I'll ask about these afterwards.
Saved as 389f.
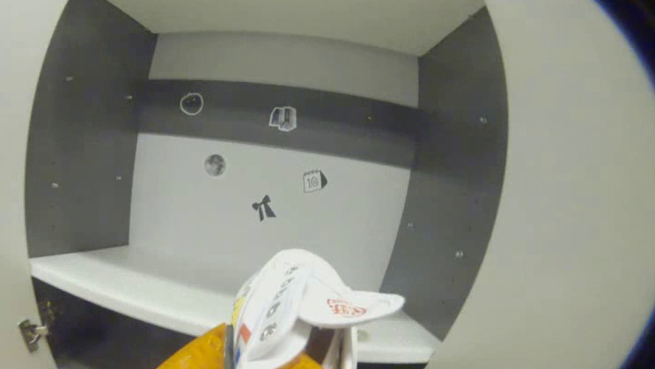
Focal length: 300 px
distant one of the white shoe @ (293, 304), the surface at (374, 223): The surface at (374, 223).
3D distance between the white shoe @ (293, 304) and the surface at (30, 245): 33.6 cm.
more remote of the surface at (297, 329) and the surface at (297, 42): The surface at (297, 42).
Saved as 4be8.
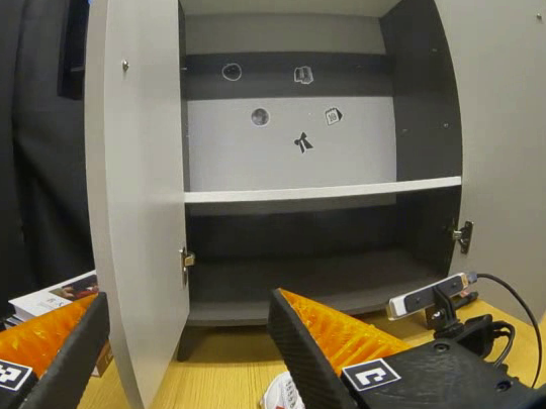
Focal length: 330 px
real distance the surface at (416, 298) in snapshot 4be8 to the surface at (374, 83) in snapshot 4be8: 54.7 cm.
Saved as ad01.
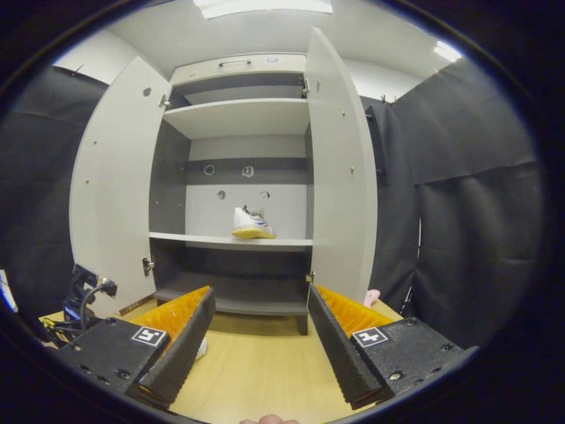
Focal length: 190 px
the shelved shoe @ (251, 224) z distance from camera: 43.0 cm.
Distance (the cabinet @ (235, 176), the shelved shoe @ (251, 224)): 36.9 cm.
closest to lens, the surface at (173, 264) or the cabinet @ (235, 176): The surface at (173, 264).
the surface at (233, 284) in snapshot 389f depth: 37.3 cm.
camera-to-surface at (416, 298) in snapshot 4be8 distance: 37.8 cm.
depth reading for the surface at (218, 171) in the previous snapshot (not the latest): 67.0 cm.
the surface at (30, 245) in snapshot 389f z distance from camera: 20.3 cm.
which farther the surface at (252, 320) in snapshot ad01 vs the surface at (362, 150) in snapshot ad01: The surface at (252, 320) in snapshot ad01.
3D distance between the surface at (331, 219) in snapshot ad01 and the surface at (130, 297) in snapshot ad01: 53.1 cm.
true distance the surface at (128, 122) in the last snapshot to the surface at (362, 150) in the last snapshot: 53.8 cm.
